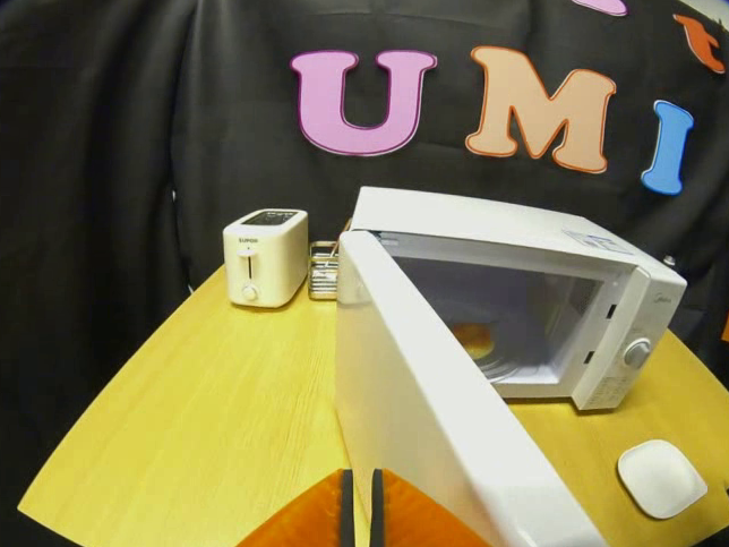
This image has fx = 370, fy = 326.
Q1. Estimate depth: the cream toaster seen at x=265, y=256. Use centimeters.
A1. Around 61.7 cm.

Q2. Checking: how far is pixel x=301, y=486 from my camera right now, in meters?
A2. Looks like 0.303 m.

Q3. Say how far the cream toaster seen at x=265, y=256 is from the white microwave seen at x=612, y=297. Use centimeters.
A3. Approximately 53.9 cm.

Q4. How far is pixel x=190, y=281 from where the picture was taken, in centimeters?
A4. Close to 89.0 cm.

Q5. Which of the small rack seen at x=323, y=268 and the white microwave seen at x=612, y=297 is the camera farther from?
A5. I think the small rack.

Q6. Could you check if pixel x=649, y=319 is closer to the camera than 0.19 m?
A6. no

